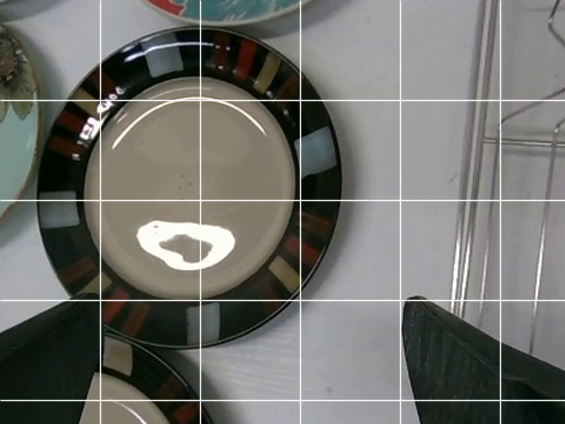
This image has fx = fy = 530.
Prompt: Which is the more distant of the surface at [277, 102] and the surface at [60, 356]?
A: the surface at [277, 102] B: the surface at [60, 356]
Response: A: the surface at [277, 102]

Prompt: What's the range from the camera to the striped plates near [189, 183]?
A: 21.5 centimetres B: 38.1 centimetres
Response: B: 38.1 centimetres

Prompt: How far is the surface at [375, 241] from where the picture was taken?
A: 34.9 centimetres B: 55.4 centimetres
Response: A: 34.9 centimetres

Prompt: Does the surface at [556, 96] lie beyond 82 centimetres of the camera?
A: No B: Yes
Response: A: No

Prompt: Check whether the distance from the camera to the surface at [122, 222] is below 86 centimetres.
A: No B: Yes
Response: B: Yes

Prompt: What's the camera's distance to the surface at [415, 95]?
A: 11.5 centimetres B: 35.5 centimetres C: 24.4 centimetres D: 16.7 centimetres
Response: B: 35.5 centimetres

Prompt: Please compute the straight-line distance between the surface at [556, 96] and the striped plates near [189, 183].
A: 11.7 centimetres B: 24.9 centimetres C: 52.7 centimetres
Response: B: 24.9 centimetres

